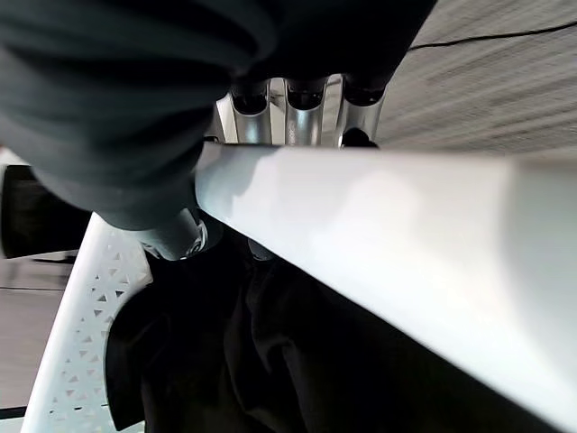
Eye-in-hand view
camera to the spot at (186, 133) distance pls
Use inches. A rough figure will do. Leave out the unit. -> 3
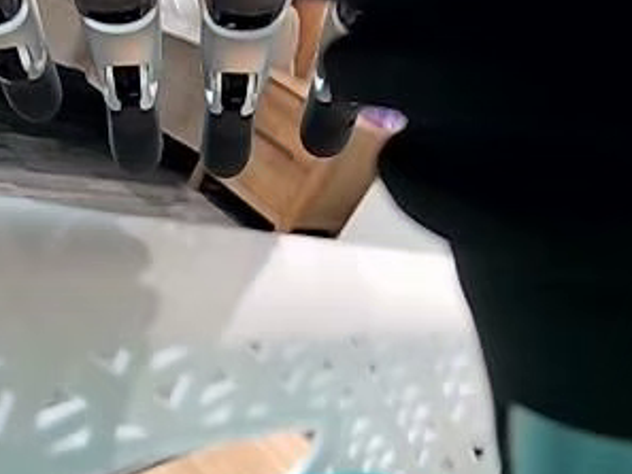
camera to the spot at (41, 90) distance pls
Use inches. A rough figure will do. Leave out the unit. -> 7
